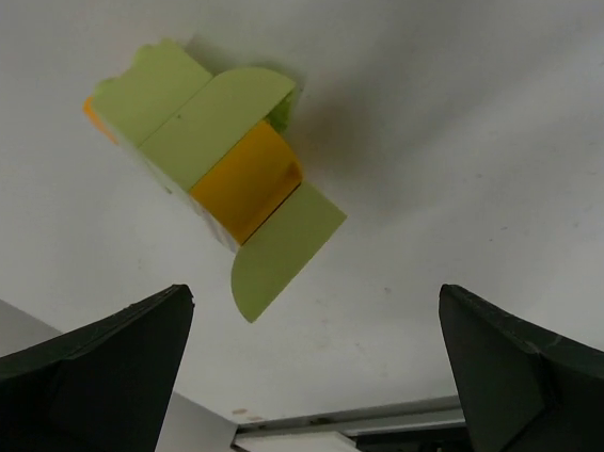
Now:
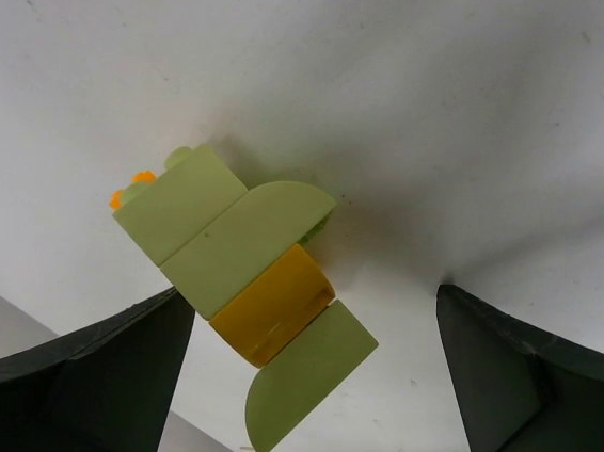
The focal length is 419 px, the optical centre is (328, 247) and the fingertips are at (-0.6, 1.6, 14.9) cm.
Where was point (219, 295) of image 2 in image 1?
[196, 169]
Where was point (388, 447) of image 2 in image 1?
[372, 374]
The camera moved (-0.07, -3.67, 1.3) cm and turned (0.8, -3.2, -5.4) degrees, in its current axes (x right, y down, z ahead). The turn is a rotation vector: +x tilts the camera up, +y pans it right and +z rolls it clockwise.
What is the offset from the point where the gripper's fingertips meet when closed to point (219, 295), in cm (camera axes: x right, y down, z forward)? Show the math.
Same point in image 1: (196, 169)
Lens distortion: small
With the camera's turn undone = (196, 169) rotated by (-0.8, 3.2, 5.4) degrees = (229, 165)
Parallax in y = 165 - 295 = -130 px
Pixels from centre = 165 - 247 = -82 px
Depth = (focal length × move down - pixels from centre × move ahead) / parallax = (419 × (-3.67) - (-82) × 1.3) / (-130) = (-1537.73 - (-106.6)) / (-130) = -1431.13 / (-130) = 11.0 cm
Right of the camera = (x - centre x) × depth / focal length = (219 - 328) × 11.0 / 419 = -2.9 cm
Down from the camera = (y - centre y) × depth / focal length = (295 - 247) × 11.0 / 419 = 1.3 cm
From the fingertips = (right, down, depth) - fingertips = (-2.9, 1.3, 11.0) - (-0.6, 1.6, 14.9) = (-2.3, -0.3, -3.9) cm
Would closing now pinch that exact spot? no
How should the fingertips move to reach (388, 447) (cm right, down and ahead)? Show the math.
Same point in image 1: (372, 374)
Lens distortion: small
With the camera's turn undone = (372, 374) rotated by (-0.8, 3.2, 5.4) degrees = (383, 386)
Parallax in y = 386 - 447 = -61 px
Pixels from centre = 386 - 247 = 139 px
Depth = (focal length × move down - pixels from centre × move ahead) / parallax = (419 × (-3.67) - 139 × 1.3) / (-61) = (-1537.73 - 180.7) / (-61) = -1718.43 / (-61) = 28.2 cm
Right of the camera = (x - centre x) × depth / focal length = (388 - 328) × 28.2 / 419 = 4.0 cm
Down from the camera = (y - centre y) × depth / focal length = (447 - 247) × 28.2 / 419 = 13.5 cm
From the fingertips = (right, down, depth) - fingertips = (4.0, 13.5, 28.2) - (-0.6, 1.6, 14.9) = (4.6, 11.9, 13.3) cm
Would closing now pinch that exact spot? no
